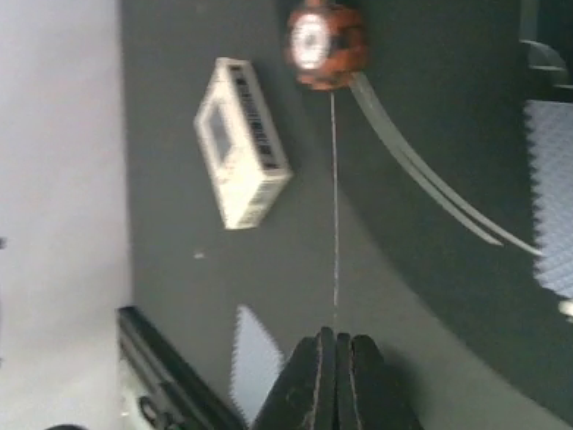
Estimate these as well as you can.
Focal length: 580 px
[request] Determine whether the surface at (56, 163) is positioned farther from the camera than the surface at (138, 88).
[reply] yep
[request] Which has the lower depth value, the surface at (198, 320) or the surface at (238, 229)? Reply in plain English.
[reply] The surface at (238, 229) is closer to the camera.
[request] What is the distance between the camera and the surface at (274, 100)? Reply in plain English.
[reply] Close to 34.1 centimetres.
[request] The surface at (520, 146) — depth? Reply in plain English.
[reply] About 18.7 centimetres.
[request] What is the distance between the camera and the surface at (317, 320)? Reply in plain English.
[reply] Maybe 32.7 centimetres.
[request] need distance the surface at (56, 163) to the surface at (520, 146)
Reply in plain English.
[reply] Best guess: 66.6 centimetres.
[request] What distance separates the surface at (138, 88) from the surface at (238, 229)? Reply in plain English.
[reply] About 27.7 centimetres, straight-line.
